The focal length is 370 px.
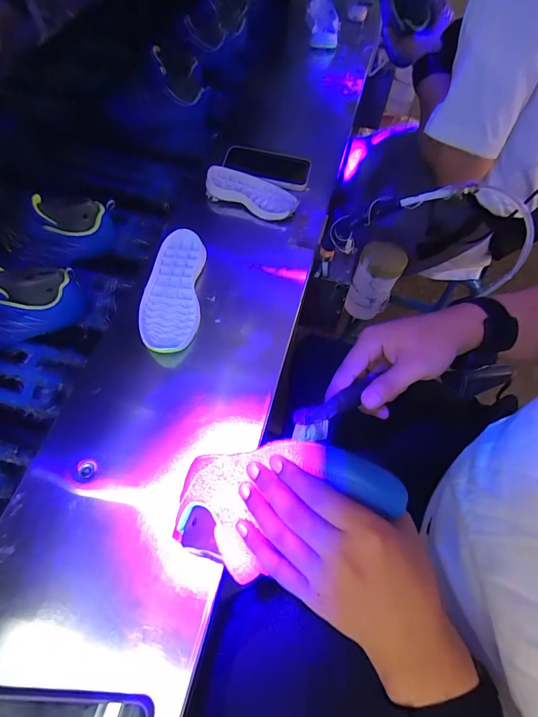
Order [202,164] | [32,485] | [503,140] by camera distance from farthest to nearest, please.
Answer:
1. [202,164]
2. [503,140]
3. [32,485]

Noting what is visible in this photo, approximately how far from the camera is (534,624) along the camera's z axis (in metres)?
0.236

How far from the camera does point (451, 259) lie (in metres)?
0.781

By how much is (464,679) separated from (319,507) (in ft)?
0.451

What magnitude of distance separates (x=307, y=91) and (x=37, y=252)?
73.4cm

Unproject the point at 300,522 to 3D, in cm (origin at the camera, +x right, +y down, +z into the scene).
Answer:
(2.3, 11.7, 26.2)

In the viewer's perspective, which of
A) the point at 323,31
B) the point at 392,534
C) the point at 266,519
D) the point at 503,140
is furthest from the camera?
the point at 323,31

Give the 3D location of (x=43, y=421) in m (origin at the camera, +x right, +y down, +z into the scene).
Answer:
(-0.300, 0.083, 0.488)

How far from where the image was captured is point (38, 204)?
1.750 ft

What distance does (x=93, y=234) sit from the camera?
580 millimetres

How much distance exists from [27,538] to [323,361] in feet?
1.730

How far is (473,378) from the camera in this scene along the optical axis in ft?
1.256

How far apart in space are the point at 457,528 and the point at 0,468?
1.689 feet

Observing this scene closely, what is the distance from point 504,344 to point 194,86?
0.761 meters

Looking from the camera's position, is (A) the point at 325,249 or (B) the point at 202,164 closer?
(A) the point at 325,249

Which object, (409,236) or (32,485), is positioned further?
(409,236)

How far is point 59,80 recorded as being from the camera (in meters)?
0.923

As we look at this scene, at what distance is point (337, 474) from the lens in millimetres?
271

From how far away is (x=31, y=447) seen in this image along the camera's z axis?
1.500 feet

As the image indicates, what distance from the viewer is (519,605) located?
0.251 metres

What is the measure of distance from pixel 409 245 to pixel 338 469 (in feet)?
2.011

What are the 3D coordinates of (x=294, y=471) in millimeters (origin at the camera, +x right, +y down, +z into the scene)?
(19, 85, 276)

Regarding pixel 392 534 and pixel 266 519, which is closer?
pixel 392 534
